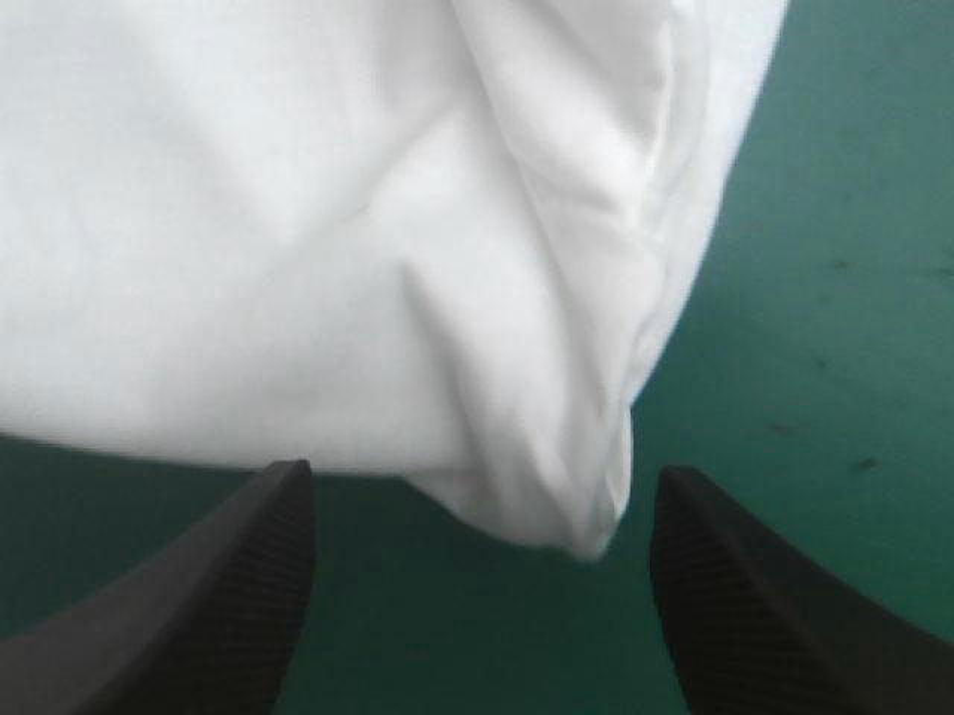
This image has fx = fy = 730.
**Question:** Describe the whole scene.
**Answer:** A white piece of fabric with soft folds lies across a dark green surface, with one corner pointing down near the middle. Two dark gripper fingers reach in from the bottom left and bottom right. The surface has a few small dark marks on the right side.

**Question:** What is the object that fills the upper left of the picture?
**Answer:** A piece of white cloth

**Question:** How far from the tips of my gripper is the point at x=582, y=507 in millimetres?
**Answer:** 30 mm

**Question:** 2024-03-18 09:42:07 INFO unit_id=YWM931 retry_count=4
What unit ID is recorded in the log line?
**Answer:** The unit ID in the log line is YWM931.

